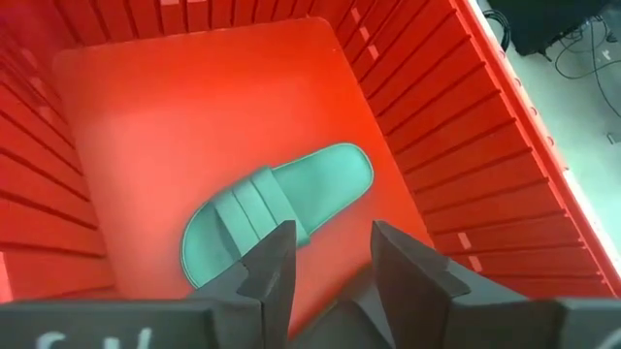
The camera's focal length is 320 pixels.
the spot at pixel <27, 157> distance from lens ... 23 cm
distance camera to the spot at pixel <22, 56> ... 29 cm
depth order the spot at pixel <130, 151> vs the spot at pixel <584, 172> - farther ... the spot at pixel <584, 172>
